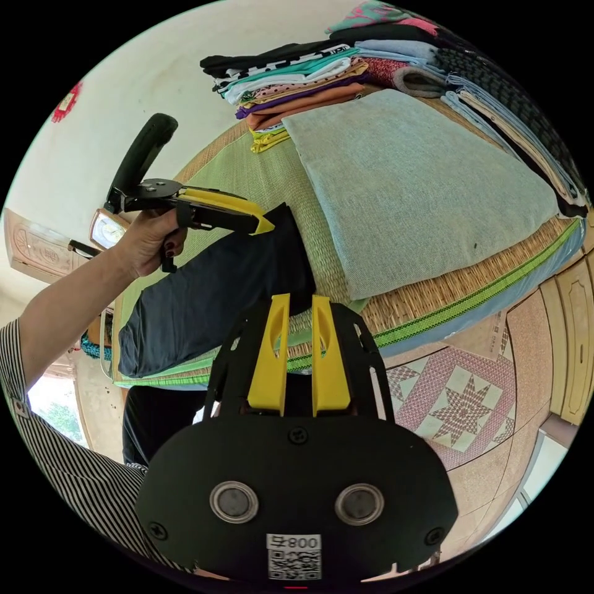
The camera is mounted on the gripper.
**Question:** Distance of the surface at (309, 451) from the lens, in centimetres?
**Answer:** 4.0

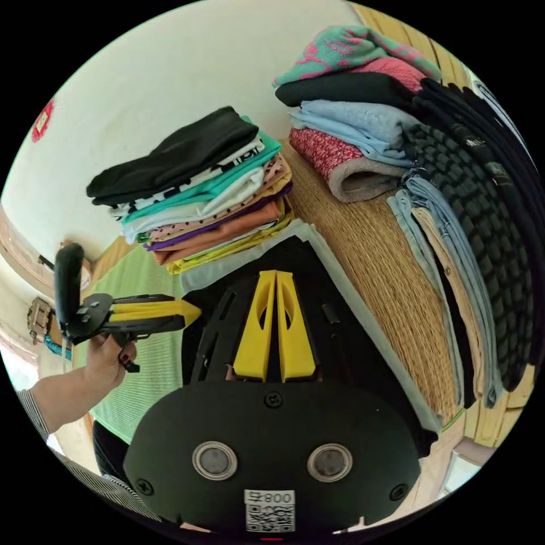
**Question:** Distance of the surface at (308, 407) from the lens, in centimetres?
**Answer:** 4.2

